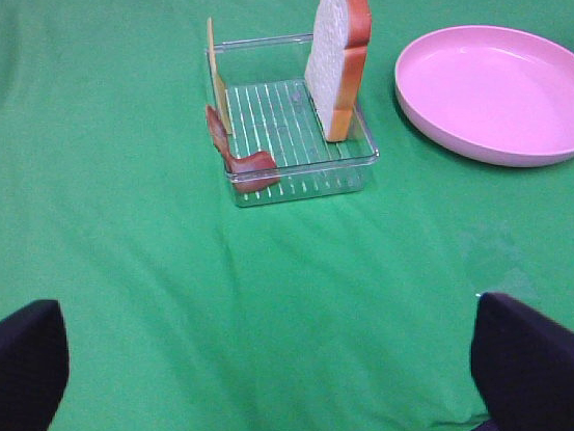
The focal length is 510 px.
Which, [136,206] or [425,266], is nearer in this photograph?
[425,266]

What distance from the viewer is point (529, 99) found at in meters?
0.55

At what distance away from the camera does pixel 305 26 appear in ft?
2.12

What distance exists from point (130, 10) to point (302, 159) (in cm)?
34.9

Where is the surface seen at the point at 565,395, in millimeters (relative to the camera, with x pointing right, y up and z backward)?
(48, -31, -92)

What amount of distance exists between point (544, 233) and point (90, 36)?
0.55m

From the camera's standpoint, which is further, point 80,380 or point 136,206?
point 136,206

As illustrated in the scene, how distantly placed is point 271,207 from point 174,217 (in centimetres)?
8.7

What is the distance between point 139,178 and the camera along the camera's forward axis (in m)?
0.48

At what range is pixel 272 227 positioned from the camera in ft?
1.48

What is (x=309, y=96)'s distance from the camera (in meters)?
0.56

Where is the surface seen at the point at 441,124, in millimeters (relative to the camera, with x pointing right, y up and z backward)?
(158, 94, -528)

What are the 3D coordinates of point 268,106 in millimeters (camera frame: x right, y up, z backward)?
(-20, 118, -549)

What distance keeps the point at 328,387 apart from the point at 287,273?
9.6 centimetres

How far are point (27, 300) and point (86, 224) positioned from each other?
79 mm

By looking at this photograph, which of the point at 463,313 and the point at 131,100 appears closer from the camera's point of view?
the point at 463,313

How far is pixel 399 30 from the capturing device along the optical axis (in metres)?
0.64

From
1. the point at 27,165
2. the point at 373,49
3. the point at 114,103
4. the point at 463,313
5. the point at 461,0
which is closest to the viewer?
the point at 463,313

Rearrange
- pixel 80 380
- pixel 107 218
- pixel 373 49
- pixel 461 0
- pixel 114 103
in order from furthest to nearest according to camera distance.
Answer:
pixel 461 0
pixel 373 49
pixel 114 103
pixel 107 218
pixel 80 380

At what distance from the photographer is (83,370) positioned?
0.37 metres

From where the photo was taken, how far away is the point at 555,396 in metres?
0.10

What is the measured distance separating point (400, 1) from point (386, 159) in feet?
0.97

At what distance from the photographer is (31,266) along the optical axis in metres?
0.42
